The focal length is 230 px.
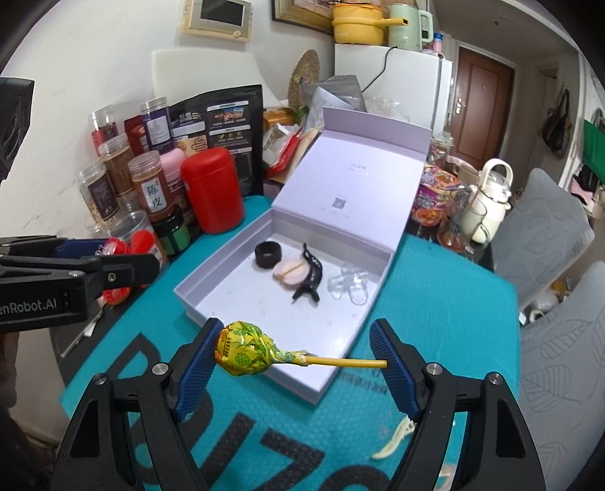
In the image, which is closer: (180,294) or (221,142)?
(180,294)

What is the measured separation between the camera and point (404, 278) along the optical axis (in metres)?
0.346

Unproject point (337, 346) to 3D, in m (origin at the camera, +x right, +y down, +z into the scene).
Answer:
(0.050, 0.113, 0.276)

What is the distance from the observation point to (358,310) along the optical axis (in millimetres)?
312

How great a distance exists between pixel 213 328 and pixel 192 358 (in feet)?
0.077

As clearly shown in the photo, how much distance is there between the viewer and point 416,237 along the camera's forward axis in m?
0.402

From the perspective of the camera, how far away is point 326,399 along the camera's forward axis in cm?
23.0

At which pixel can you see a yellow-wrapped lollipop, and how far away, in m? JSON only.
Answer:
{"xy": [245, 349], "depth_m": 0.092}

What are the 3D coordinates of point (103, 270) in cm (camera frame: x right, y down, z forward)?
(-9.2, 0.6, 8.2)

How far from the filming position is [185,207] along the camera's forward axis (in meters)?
0.438

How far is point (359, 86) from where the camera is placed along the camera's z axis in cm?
46.3

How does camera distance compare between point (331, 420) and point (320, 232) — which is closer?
point (331, 420)

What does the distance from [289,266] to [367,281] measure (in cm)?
12.2

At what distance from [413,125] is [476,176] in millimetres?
405

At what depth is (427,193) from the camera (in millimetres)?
408

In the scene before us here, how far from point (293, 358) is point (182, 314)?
28.0 centimetres

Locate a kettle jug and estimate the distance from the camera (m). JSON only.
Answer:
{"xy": [487, 206], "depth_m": 0.354}

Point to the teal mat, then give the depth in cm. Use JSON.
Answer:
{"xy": [434, 301], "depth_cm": 31.1}

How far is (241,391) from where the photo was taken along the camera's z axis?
237 mm
